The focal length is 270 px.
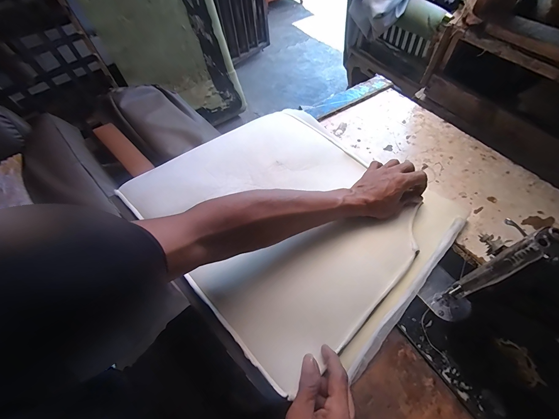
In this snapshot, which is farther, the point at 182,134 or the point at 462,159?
the point at 182,134

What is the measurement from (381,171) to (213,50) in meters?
1.381

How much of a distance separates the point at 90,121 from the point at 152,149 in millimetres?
370

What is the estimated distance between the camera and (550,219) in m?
0.462

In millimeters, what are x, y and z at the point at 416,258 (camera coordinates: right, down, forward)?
(216, 77, 422)

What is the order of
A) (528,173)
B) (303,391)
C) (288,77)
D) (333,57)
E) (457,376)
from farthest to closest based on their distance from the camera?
(333,57) → (288,77) → (528,173) → (457,376) → (303,391)

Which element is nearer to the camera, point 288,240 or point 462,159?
point 288,240

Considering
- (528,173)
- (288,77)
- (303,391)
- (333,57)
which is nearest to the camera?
(303,391)

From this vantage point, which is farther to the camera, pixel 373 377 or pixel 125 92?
pixel 125 92

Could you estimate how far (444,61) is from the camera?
63.2cm

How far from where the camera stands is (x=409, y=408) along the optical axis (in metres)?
0.336

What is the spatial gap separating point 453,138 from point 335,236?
1.258 ft

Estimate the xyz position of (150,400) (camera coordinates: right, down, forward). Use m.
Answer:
(-0.247, 0.365, 0.529)

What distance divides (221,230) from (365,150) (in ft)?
1.313

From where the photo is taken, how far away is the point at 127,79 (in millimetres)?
1376

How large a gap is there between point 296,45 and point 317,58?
263 mm

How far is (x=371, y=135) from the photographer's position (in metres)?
0.607

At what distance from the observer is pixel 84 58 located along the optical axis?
120.4 cm

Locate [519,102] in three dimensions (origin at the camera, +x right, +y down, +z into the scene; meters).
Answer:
(0.551, -0.245, 0.603)

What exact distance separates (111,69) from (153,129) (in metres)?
0.541

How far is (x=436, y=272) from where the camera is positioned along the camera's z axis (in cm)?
42.2

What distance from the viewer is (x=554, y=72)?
1.578 feet

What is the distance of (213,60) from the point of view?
145.7 centimetres
